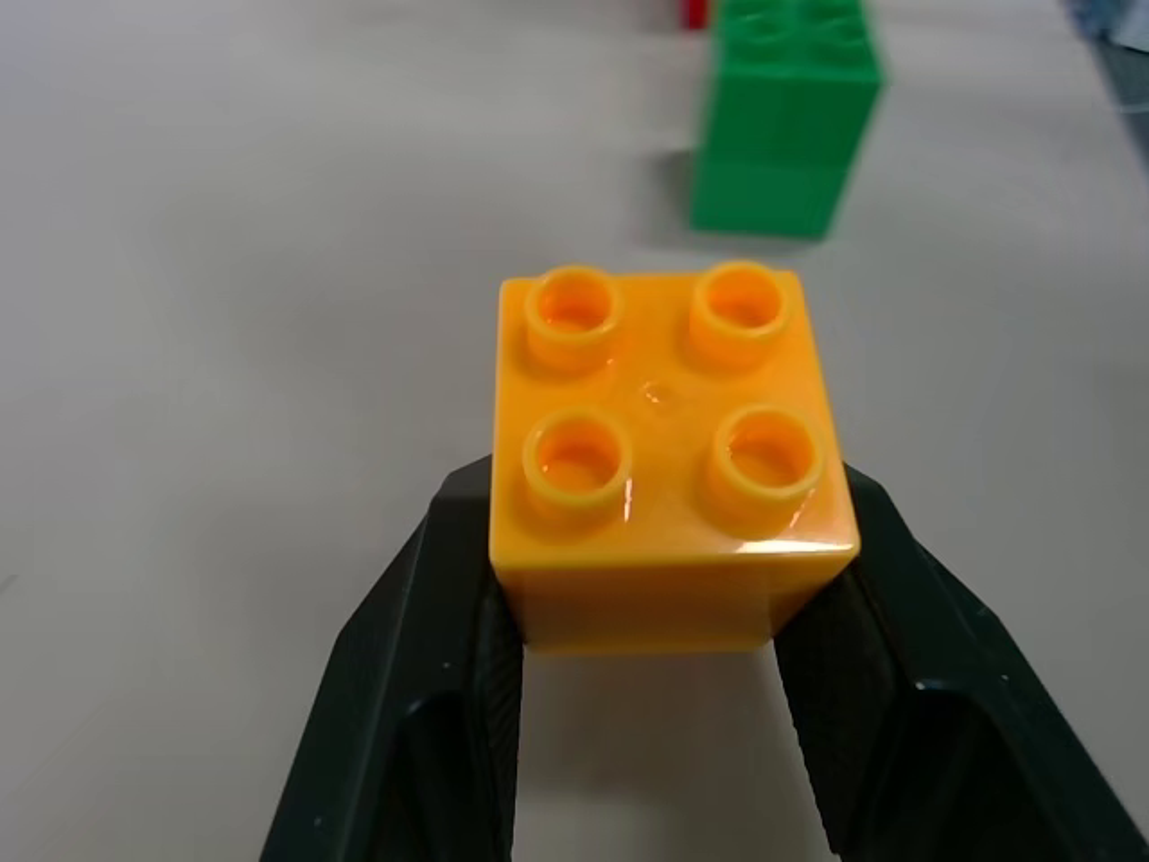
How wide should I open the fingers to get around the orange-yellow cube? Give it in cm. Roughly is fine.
3 cm.

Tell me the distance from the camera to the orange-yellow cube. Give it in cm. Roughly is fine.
7 cm.

